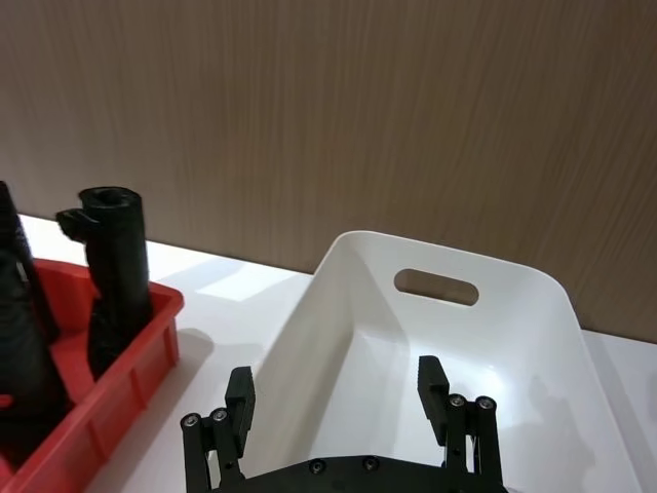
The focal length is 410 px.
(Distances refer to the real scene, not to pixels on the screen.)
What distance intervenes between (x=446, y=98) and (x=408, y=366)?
0.261 metres

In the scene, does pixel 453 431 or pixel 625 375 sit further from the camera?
pixel 625 375

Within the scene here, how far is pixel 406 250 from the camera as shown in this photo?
37.0cm

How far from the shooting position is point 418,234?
0.459 meters

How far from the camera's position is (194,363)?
14.98 inches

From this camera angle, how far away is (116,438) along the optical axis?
11.83 inches

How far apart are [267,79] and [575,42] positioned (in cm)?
27.9

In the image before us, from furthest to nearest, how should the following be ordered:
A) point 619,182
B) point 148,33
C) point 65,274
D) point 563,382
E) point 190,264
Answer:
point 190,264
point 148,33
point 619,182
point 65,274
point 563,382

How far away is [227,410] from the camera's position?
143mm

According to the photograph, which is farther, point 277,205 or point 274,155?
point 277,205

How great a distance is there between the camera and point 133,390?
31.1 cm

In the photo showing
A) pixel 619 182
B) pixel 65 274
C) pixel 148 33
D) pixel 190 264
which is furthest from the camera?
pixel 190 264

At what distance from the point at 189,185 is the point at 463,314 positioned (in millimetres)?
347

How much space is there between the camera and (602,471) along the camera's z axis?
8.51 inches

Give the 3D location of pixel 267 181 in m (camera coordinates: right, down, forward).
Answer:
(-0.068, -0.076, 0.467)

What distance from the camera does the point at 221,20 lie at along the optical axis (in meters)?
0.390

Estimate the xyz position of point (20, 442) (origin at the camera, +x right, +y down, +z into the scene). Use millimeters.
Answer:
(-185, 118, 242)

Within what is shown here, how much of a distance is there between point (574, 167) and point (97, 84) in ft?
1.687

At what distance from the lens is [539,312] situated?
1.133 ft

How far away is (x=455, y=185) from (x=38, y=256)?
510mm

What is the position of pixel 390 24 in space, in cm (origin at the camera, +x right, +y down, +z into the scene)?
(5.7, -20.0, 36.1)

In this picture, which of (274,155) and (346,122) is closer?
(346,122)

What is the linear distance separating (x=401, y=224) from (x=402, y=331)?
119 millimetres
